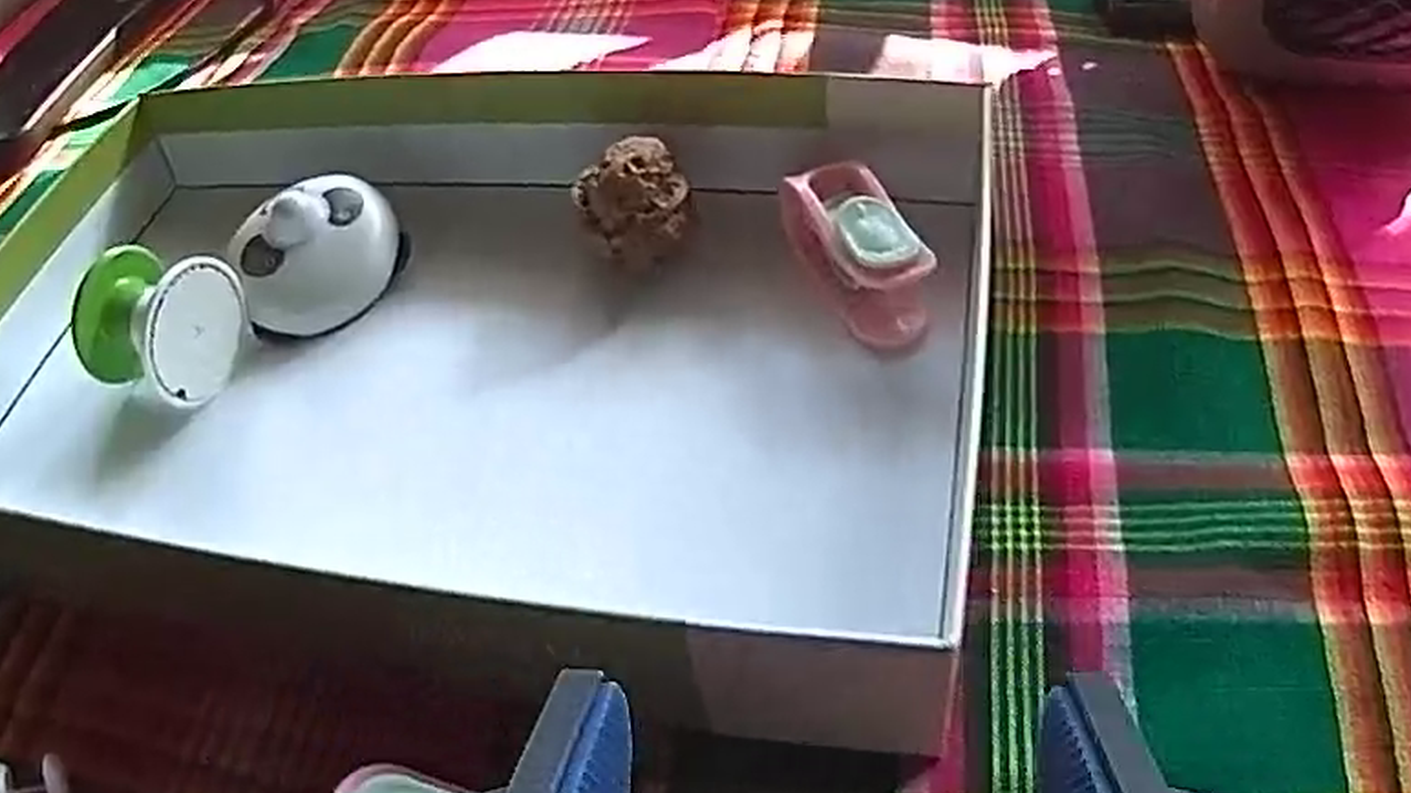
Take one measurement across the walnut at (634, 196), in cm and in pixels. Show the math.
Physical span ≈ 2.7 cm
Edges: (602, 153), (674, 250)
Span in pixels = sqrt((674 - 602)^2 + (250 - 153)^2) = 121 px
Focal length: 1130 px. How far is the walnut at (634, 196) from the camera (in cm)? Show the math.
Depth = focal length * physical span / span in pixels = 1130 * 2.7 / 121 = 25.2 cm
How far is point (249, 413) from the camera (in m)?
0.231
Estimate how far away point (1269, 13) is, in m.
0.285
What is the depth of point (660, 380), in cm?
23.3
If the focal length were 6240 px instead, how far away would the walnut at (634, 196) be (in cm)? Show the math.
Depth = focal length * physical span / span in pixels = 6240 * 2.7 / 121 = 139.2 cm
